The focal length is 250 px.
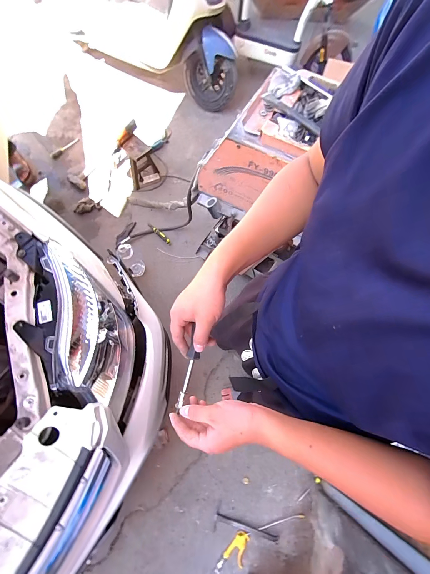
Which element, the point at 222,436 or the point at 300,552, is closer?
the point at 222,436

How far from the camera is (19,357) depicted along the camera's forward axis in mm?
556

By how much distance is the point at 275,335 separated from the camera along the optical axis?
39.5 cm

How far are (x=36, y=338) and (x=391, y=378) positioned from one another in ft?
2.173

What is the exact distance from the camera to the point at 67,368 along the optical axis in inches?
21.82

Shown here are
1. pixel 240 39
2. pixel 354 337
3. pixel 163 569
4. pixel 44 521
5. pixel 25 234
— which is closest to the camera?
pixel 354 337

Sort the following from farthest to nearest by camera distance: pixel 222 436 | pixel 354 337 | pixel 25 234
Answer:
1. pixel 25 234
2. pixel 222 436
3. pixel 354 337

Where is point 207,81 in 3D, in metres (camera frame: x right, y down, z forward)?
(-0.052, -1.484, 1.957)

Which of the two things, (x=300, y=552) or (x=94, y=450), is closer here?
(x=94, y=450)

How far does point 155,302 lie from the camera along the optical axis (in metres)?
1.433

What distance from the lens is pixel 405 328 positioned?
0.183m

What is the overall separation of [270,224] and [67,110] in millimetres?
2405

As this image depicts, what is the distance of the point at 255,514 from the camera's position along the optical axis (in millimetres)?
1079

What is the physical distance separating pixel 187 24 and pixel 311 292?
7.305 ft

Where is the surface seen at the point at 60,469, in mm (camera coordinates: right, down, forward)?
(-327, 387, 505)

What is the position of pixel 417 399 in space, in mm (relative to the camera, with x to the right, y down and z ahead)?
(152, 85, 182)

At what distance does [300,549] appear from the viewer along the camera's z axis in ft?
3.342

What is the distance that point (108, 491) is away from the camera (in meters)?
0.644

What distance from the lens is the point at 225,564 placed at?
3.295 feet

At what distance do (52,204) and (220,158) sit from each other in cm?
137.3

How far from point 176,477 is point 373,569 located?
2.640 feet

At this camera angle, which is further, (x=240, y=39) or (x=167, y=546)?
(x=240, y=39)

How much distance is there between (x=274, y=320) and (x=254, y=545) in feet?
4.142
